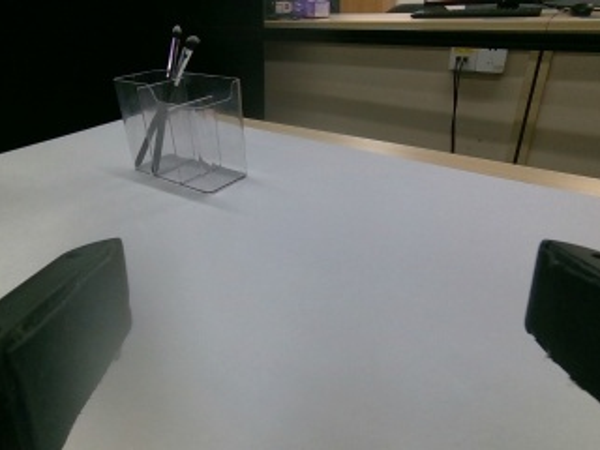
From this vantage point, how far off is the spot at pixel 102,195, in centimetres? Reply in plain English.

The depth of the spot at pixel 102,195 is 39.8 centimetres.

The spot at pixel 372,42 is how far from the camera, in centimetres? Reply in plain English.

From the viewpoint of this photo, the spot at pixel 372,42 is 114.1 centimetres away.

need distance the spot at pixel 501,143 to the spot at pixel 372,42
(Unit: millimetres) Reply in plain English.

The spot at pixel 372,42 lies at a distance from the spot at pixel 501,143 of about 614 millimetres.

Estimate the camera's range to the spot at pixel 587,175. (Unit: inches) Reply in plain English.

Along the camera's viewing axis, the spot at pixel 587,175 is 52.5 inches out.

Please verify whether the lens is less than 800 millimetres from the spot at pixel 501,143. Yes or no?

no

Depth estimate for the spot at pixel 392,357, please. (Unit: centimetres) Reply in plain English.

The spot at pixel 392,357 appears at a camera distance of 21.5 centimetres.

